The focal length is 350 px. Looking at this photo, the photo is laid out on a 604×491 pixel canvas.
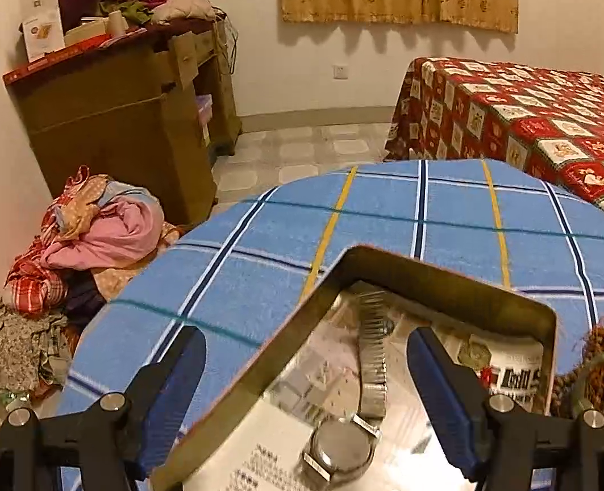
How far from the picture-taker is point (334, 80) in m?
1.983

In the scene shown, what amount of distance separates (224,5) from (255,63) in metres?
0.423

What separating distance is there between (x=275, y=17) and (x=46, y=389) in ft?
6.789

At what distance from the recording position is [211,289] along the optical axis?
0.855 feet

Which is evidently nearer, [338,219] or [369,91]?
[338,219]

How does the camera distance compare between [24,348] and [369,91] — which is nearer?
[24,348]

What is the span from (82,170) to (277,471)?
3.635ft

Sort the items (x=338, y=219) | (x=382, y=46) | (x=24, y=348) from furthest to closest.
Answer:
(x=382, y=46)
(x=24, y=348)
(x=338, y=219)

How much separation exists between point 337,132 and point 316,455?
2.068 metres

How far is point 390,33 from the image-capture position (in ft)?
5.813

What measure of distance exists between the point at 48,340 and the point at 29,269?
22.4 centimetres

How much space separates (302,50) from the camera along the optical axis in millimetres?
1850

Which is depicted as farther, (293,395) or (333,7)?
(333,7)

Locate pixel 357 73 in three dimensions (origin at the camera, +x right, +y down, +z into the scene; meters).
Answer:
(0.338, -1.055, 1.950)

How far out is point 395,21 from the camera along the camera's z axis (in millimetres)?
1660

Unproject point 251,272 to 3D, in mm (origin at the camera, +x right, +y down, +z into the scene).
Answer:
(-39, 21, 274)

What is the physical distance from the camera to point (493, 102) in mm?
654

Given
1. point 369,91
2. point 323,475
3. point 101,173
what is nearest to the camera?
point 323,475

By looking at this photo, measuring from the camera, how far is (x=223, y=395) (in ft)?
0.500

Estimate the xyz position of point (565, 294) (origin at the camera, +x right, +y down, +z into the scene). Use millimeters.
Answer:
(213, 41, 223)

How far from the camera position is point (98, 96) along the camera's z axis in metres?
0.881

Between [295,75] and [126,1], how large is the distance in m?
1.175

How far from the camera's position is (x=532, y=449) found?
0.053 meters
